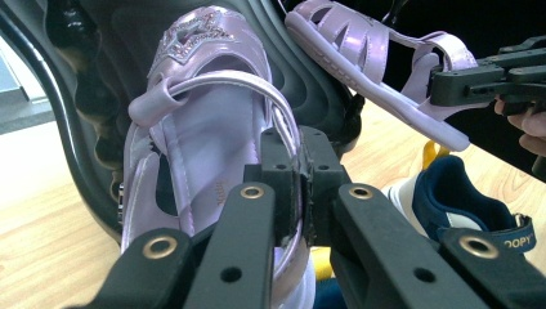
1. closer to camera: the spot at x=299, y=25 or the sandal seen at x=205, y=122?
the sandal seen at x=205, y=122
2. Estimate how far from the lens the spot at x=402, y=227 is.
~0.063 m
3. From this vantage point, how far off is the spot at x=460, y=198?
~0.285 m
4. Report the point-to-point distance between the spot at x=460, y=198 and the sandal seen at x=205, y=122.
~0.280 m
